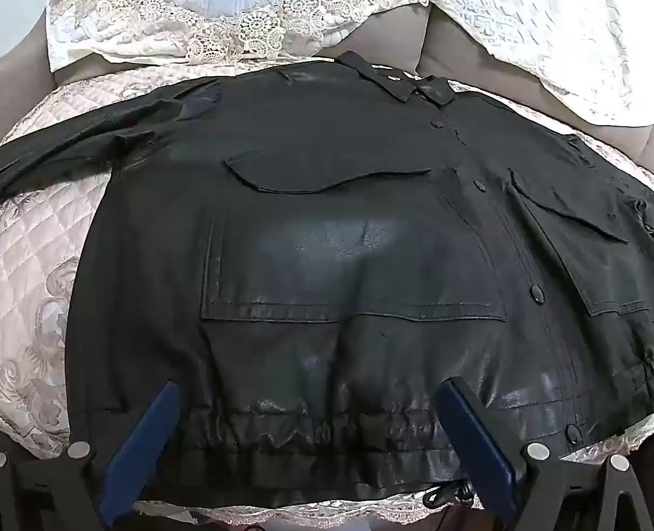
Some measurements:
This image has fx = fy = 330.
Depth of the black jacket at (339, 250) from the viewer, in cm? Somewhere near 18.6 centimetres.
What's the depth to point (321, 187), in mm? The camera is 234 millimetres from point (321, 187).
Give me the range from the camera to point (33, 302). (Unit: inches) Maybe 6.0 inches.
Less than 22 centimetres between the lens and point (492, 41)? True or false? False.
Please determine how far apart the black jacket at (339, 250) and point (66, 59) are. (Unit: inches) ~24.5 inches
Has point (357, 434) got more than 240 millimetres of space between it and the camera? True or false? False.
